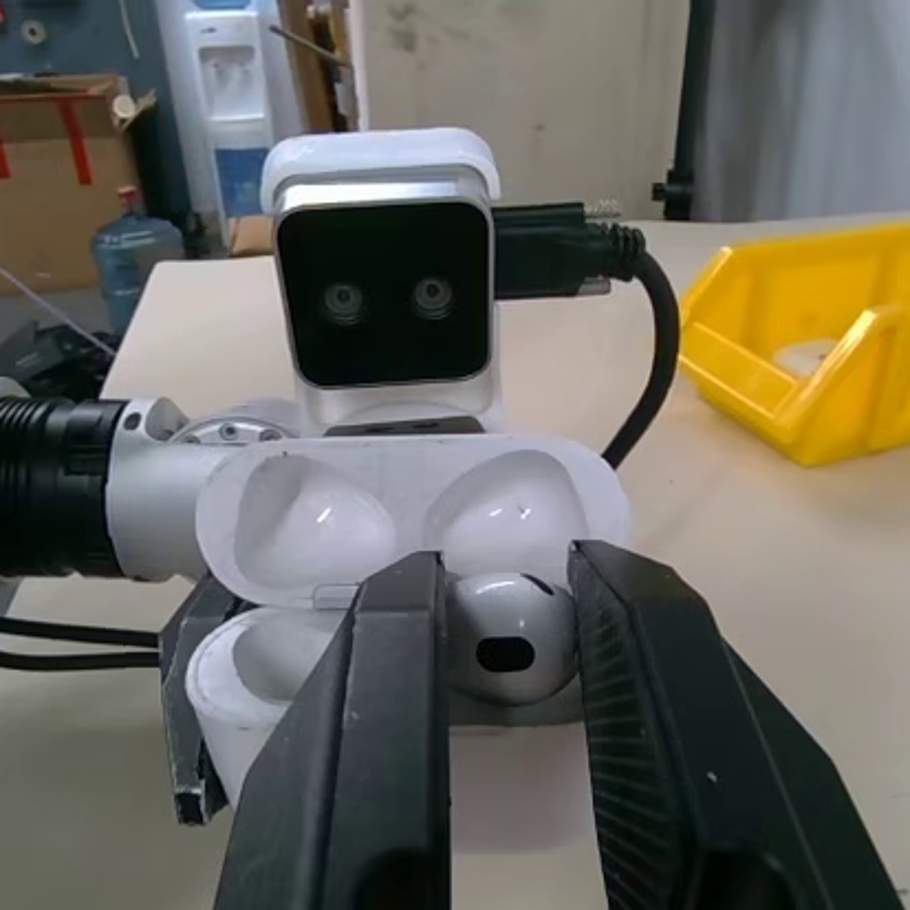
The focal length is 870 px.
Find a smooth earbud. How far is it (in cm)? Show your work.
Pixel: (510, 618)
Opposite edges: (512, 573), (512, 703)
Apparent span = 703 - 573 = 130 px
Physical span ≈ 1.5 cm
Depth = focal length × physical span / apparent span = 870 × 1.5 / 130 = 10.0 cm
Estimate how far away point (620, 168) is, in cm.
105.1
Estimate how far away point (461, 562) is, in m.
0.112
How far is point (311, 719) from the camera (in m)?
0.068
